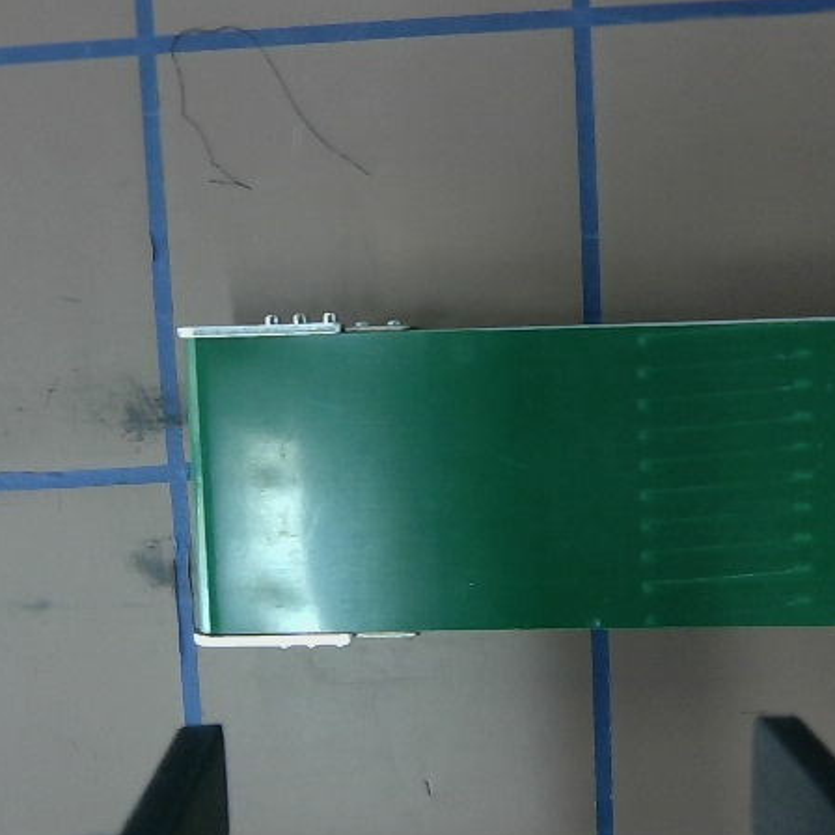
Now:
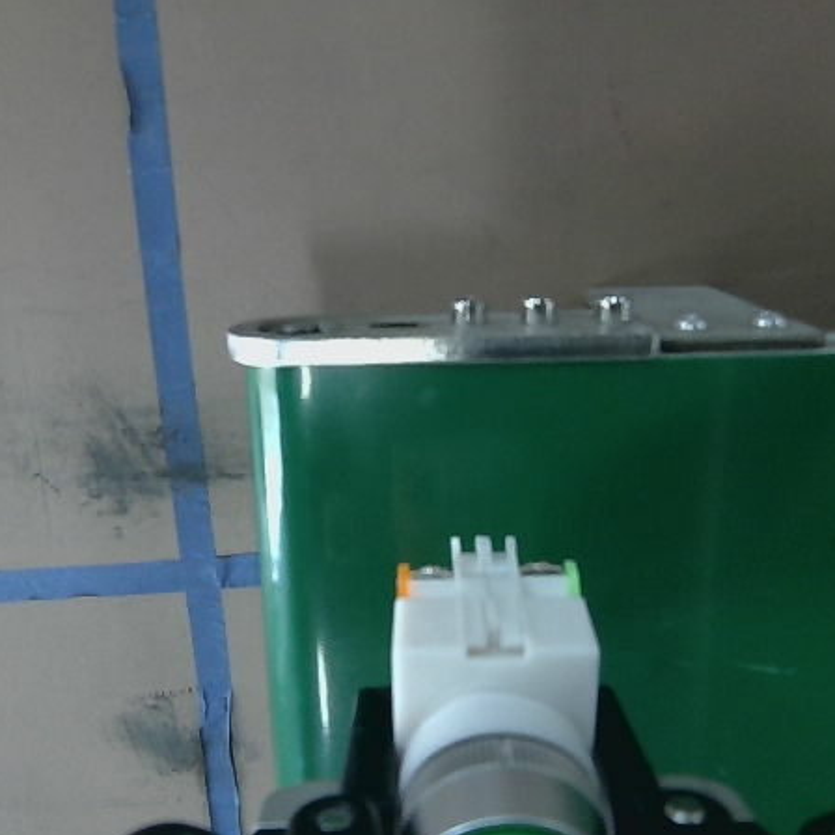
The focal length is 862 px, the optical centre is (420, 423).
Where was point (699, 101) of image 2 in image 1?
[404, 242]
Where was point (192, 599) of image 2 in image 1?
[173, 486]
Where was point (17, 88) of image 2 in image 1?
[106, 243]
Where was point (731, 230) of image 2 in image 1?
[425, 299]
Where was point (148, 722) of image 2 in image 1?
[147, 555]
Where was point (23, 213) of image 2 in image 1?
[104, 297]
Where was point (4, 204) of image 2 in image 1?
[96, 293]
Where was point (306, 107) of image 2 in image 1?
[229, 249]
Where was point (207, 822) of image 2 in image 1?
[176, 617]
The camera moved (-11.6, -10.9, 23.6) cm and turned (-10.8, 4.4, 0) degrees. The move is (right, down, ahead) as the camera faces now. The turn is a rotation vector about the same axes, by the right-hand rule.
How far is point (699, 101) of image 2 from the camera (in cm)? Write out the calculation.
In image 1: (404, 242)
Lens distortion: small
Without the rotation = (404, 242) rotated by (10.8, -4.4, 0) degrees = (334, 62)
Shift in x = 334 − 699 = -365 px
Pixels from centre = 334 − 420 = -86 px
Depth = (focal length × move right − pixels from centre × move ahead) ÷ shift = (862 × (-11.6) − (-86) × 23.6) ÷ (-365) = (-9999.2 − (-2029.6)) ÷ (-365) = -7969.6 ÷ (-365) = 21.8 cm
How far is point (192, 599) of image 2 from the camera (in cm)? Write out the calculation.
In image 1: (173, 486)
Lens distortion: small
Without the rotation = (173, 486) rotated by (10.8, -4.4, 0) degrees = (98, 322)
Shift in y = 322 − 599 = -277 px
Pixels from centre = 322 − 423 = -101 px
Depth = (focal length × move down − pixels from centre × move ahead) ÷ shift = (862 × (-10.9) − (-101) × 23.6) ÷ (-277) = (-9395.8 − (-2383.6)) ÷ (-277) = -7012.2 ÷ (-277) = 25.3 cm
